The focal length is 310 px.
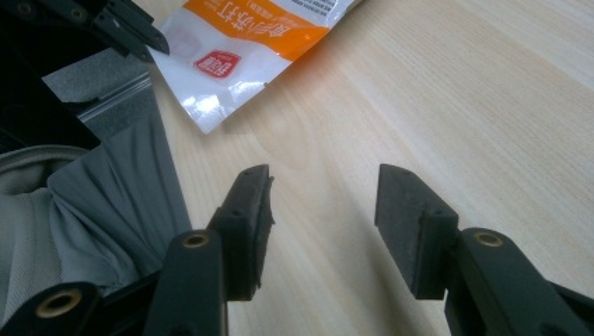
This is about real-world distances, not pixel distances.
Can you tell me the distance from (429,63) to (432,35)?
0.021 metres

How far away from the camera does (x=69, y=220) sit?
22.7 cm

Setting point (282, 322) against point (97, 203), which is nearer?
point (282, 322)

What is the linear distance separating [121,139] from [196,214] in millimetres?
175

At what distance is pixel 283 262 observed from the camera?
0.439 feet

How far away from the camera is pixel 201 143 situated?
0.178m

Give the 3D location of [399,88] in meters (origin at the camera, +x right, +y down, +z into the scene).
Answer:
(0.055, -0.042, 0.161)

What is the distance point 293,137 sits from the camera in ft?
0.536

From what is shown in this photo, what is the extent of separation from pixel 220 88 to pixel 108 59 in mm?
1474

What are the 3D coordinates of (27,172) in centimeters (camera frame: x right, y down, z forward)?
(-26.1, 0.5, 29.3)

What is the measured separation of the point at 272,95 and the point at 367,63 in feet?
0.190

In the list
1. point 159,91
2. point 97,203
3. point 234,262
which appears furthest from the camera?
point 97,203

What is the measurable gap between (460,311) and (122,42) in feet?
0.679

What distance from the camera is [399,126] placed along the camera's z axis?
150 millimetres

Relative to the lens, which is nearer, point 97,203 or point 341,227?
point 341,227

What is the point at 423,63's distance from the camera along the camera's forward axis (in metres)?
0.164

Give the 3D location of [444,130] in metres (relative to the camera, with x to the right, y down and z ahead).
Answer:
(0.070, -0.017, 0.143)

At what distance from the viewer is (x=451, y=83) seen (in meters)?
0.154

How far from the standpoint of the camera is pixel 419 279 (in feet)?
0.243

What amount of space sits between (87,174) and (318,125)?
0.224m

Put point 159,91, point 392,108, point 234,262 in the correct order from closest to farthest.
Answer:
point 234,262
point 392,108
point 159,91

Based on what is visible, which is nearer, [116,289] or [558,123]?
[558,123]

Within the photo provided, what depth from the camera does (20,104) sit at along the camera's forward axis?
0.320 metres
